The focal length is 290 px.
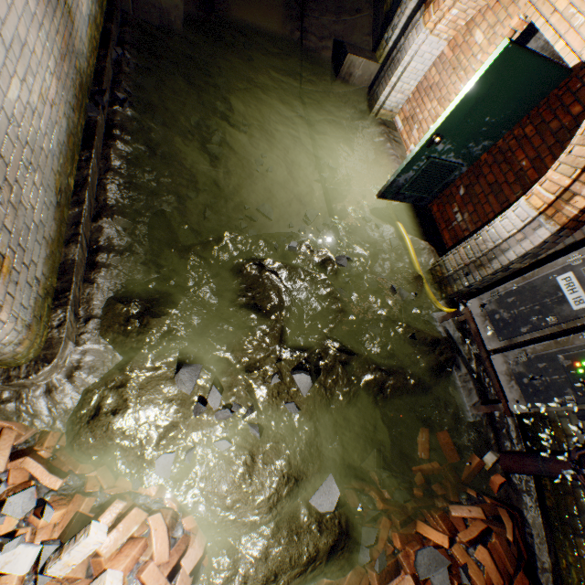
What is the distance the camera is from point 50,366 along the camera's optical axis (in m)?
2.07

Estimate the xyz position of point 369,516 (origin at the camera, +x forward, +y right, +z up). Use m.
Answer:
(2.71, 0.72, -2.08)

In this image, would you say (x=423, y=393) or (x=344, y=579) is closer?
(x=344, y=579)

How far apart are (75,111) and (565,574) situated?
6139 millimetres

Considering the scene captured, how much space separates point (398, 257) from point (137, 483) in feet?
13.3

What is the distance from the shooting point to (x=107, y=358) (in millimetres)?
2459

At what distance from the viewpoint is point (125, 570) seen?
1909mm

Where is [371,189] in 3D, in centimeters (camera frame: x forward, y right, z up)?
(491, 133, 172)

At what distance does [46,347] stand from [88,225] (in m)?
1.19

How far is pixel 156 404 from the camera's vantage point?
2.23 meters

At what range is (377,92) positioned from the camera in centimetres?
527

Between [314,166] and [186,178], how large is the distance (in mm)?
2241

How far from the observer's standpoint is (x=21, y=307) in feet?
5.76

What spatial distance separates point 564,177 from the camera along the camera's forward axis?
2.73 meters

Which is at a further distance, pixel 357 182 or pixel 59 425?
pixel 357 182

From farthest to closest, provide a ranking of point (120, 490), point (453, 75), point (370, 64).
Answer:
point (370, 64)
point (453, 75)
point (120, 490)

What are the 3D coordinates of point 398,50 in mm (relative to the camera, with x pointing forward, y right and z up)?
(4871, 1758, 4026)

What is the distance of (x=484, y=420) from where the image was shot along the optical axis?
344 cm

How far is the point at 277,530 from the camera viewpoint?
2303 mm

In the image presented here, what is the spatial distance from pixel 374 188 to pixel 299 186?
128 centimetres

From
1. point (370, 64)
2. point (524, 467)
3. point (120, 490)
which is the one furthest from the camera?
point (370, 64)

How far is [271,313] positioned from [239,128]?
3.41 metres

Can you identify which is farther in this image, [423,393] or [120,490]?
[423,393]
